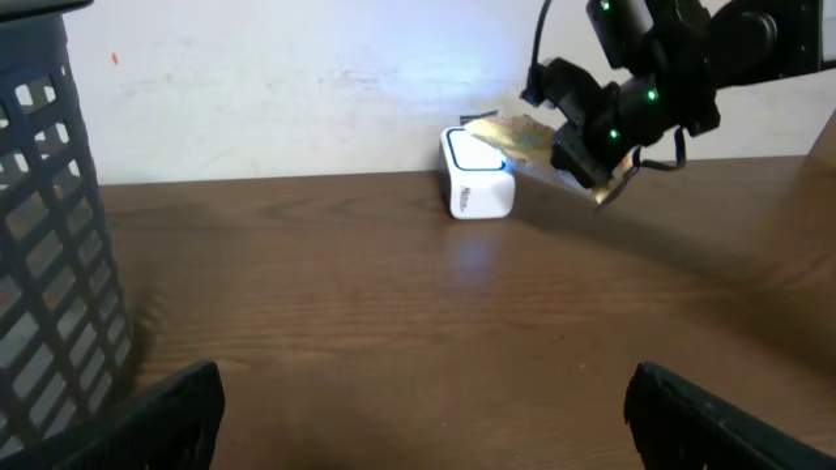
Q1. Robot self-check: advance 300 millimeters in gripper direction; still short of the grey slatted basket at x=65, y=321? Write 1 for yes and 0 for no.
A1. 0

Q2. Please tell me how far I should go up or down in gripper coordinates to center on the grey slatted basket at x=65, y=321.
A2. Down by 78 millimeters

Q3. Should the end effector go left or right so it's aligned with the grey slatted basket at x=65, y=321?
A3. Left

